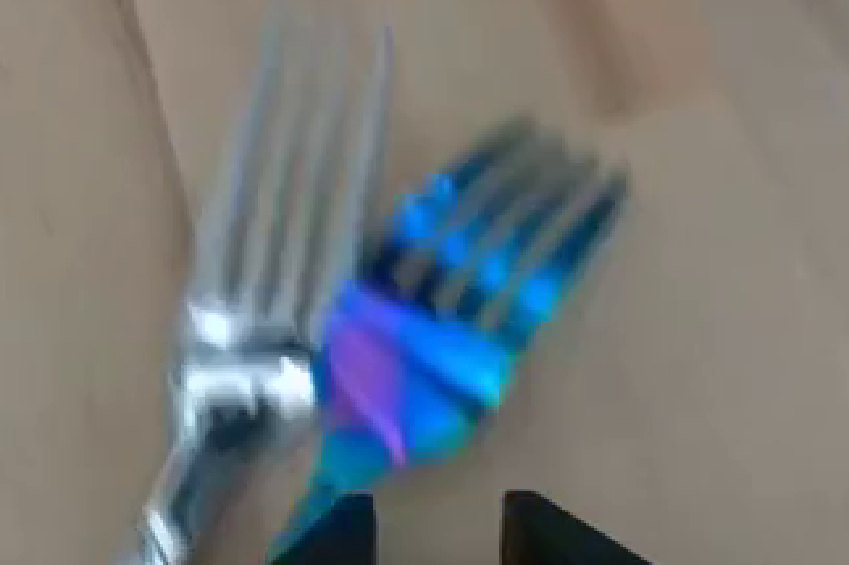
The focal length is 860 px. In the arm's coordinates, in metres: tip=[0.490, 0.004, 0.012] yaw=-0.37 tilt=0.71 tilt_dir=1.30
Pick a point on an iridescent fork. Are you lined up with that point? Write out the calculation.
Iridescent fork: pixel (442, 335)
Spot straight below the gripper: (448, 539)
Error right in the picture ≈ 0.000 m
Error up in the picture ≈ 0.025 m
Picture right, in the arm's axes = (cos(yaw), sin(yaw)) = (cos(-0.37), sin(-0.37)) = (0.932, -0.362)
Picture up, in the arm's axes = (-sin(yaw), cos(yaw)) = (0.362, 0.932)
Move = error right * picture right + error up * picture up = 0.000 * (0.932, -0.362) + 0.025 * (0.362, 0.932) = (0.009, 0.023) m
Target = tip + move = (0.490, 0.004) + (0.009, 0.023) = (0.499, 0.027) m
Distance to move = sqrt(0.009^2 + 0.023^2) = 0.025 m
Lined up (within 0.02 m)? 0.025 >= 0.02, so no
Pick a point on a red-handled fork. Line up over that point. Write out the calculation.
Red-handled fork: pixel (224, 400)
Spot straight below the gripper: (448, 539)
Error right in the picture ≈ -0.032 m
Error up in the picture ≈ 0.019 m
Picture right, in the arm's axes = (cos(yaw), sin(yaw)) = (cos(-0.37), sin(-0.37)) = (0.932, -0.362)
Picture up, in the arm's axes = (-sin(yaw), cos(yaw)) = (0.362, 0.932)
Move = error right * picture right + error up * picture up = -0.032 * (0.932, -0.362) + 0.019 * (0.362, 0.932) = (-0.023, 0.029) m
Target = tip + move = (0.490, 0.004) + (-0.023, 0.029) = (0.467, 0.033) m
Distance to move = sqrt((-0.023)^2 + 0.029^2) = 0.037 m
Lined up before the move (within 0.02 m)? 0.037 >= 0.02, so no
